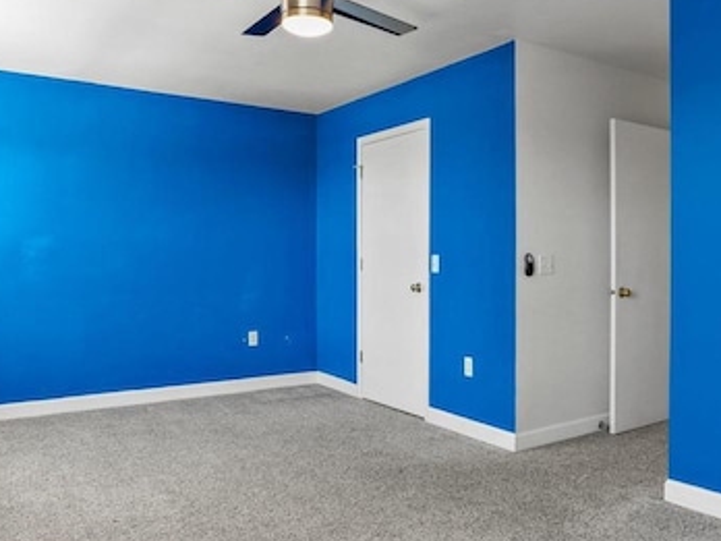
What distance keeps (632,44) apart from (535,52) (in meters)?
0.57

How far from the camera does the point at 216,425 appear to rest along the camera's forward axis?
465cm

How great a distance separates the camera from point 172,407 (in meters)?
5.24

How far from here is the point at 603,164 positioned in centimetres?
427

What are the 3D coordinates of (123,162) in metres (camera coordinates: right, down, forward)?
(-1.74, -0.80, 5.32)

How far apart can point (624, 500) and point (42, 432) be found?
3.56 m

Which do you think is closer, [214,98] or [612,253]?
[612,253]

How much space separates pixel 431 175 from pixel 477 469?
199 centimetres

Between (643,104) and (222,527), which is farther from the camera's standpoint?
(643,104)

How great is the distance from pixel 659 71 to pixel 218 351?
154 inches

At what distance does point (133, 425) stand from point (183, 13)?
2.64 meters

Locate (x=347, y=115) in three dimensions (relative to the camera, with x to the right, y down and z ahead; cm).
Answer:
(-10, -127, 564)

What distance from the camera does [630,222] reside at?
414 cm

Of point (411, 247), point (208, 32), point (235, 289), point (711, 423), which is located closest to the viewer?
point (711, 423)

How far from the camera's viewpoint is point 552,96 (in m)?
4.04

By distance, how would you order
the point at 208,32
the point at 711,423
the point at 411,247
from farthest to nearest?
the point at 411,247, the point at 208,32, the point at 711,423

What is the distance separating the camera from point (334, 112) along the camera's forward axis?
5.83 metres

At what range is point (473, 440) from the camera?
4143mm

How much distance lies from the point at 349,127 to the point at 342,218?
74cm

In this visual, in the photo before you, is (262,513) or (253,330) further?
(253,330)

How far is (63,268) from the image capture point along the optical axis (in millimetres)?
5156

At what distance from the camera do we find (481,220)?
417 cm

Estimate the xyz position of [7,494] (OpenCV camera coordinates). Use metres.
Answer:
(-1.64, 1.05, 3.44)
